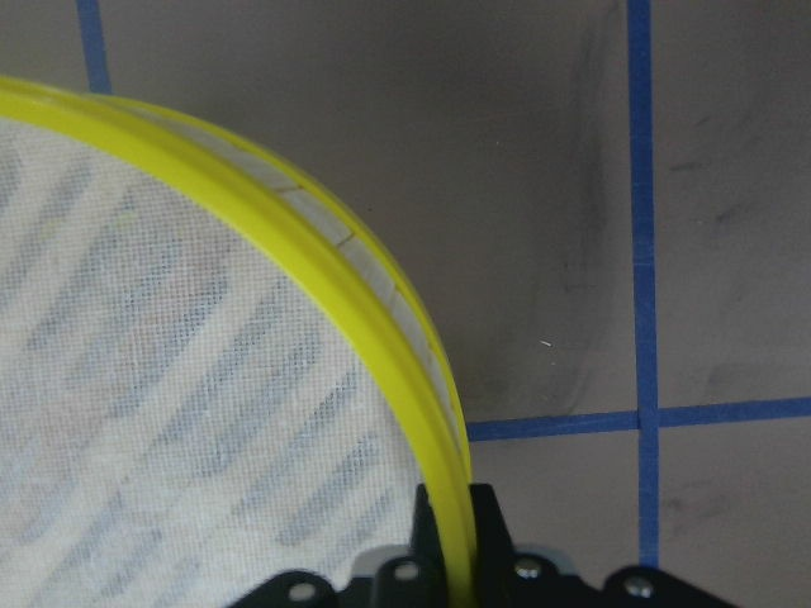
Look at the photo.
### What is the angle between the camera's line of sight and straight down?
11°

